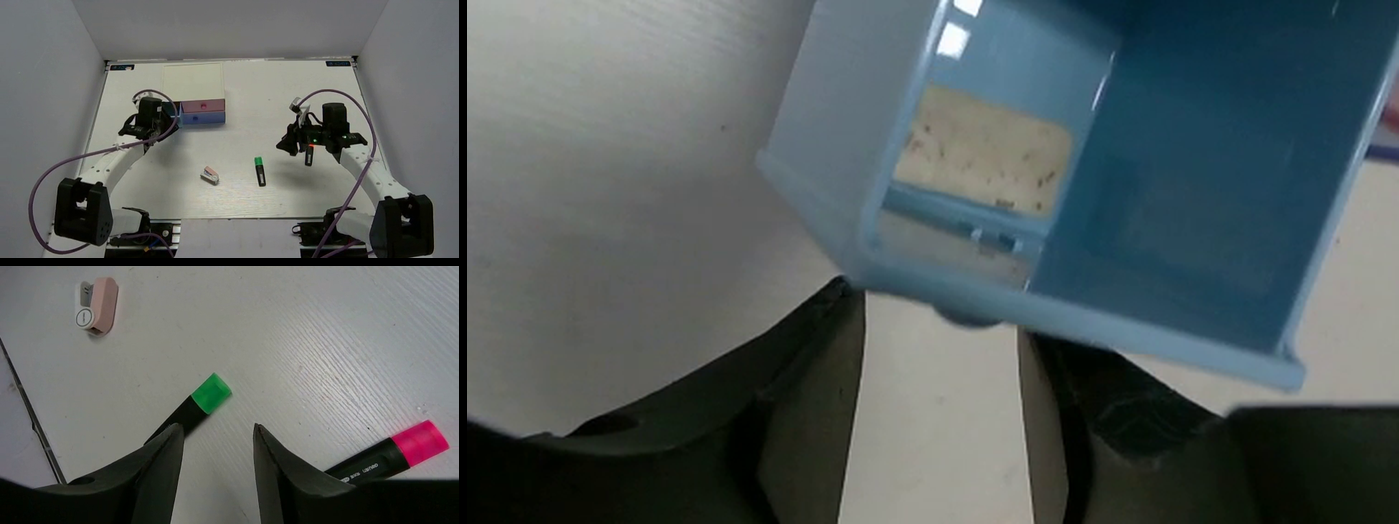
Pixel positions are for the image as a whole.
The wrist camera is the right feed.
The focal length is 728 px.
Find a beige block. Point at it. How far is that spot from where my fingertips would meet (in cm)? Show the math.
Where the fingertips would meet: pixel (938, 295), depth ~ 14.9 cm
Beige block: pixel (982, 151), depth ~ 14.8 cm
Ahead = object depth - fingertip depth = 14.8 - 14.9 = -0.1 cm
Right of the fingertips ~ 0.9 cm
Down from the fingertips ~ -2.9 cm
Distance = sqrt(ahead**2 + right**2 + down**2) = sqrt((-0.1)**2 + 0.9**2 + (-2.9)**2) = 3.0 cm
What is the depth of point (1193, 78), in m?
0.15
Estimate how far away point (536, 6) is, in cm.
19.3
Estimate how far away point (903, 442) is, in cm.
26.6
